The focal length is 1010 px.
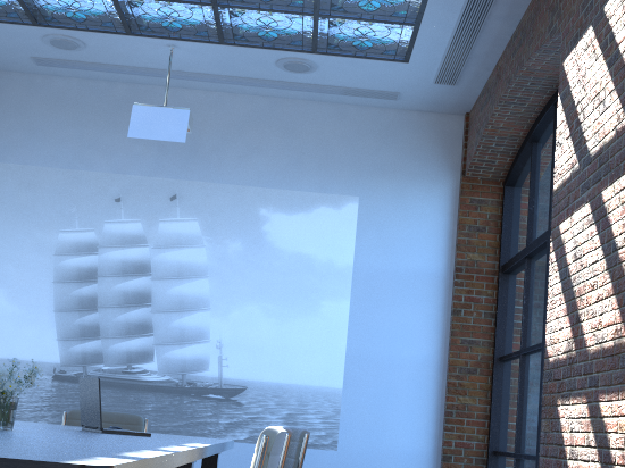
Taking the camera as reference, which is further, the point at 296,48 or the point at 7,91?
the point at 7,91

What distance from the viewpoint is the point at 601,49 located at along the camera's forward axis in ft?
16.3

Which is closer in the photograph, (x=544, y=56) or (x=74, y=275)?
(x=544, y=56)

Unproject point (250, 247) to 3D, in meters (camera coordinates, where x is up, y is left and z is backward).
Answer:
(-0.12, 0.57, -9.36)

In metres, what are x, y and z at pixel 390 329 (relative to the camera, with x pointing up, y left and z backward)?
(-0.89, -0.72, -9.24)

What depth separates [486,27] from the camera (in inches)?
298

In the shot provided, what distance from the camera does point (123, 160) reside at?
374 inches

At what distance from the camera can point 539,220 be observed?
815 cm

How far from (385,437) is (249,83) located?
3465 mm

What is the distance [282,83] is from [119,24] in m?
1.63

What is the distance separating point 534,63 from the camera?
23.0 feet

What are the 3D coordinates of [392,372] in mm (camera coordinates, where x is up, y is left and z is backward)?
(-1263, -733, -9165)

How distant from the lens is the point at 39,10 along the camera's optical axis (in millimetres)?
8144

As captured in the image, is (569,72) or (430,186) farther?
(430,186)

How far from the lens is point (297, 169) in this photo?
951cm

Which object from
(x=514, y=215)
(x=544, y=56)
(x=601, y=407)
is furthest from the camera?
(x=514, y=215)

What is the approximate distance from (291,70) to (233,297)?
2.12 metres

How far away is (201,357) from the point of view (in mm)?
9166

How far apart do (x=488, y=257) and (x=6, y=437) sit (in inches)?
257

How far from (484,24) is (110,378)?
4.52 metres

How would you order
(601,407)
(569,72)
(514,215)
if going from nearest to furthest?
(601,407) < (569,72) < (514,215)

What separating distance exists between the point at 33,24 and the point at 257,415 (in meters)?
3.88

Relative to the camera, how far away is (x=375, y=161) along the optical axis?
31.3 ft
